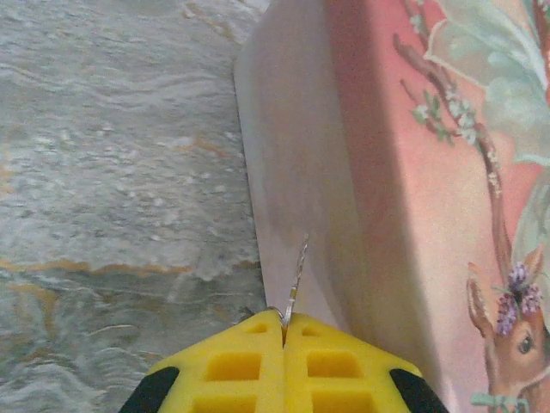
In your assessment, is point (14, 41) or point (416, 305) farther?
point (14, 41)

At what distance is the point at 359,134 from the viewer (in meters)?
0.075

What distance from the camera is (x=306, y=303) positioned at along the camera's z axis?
10.2cm

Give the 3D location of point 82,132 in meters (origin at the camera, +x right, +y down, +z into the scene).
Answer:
(-0.069, -0.026, 0.117)

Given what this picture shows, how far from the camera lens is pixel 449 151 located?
0.070 metres

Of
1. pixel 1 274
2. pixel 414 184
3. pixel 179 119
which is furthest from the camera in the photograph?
pixel 179 119

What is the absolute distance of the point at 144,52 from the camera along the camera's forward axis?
0.127 m

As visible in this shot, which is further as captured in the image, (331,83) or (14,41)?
(14,41)

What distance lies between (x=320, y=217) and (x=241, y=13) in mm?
106

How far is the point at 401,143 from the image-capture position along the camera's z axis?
67 mm

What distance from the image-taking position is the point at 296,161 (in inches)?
4.04

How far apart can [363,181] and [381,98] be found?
0.018 metres

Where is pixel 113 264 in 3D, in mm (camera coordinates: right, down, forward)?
(-59, 21, 120)

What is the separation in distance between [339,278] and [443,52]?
57 millimetres

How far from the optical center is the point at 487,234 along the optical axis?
72 mm

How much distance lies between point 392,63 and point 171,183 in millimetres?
92

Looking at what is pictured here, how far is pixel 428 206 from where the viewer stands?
6.7 cm
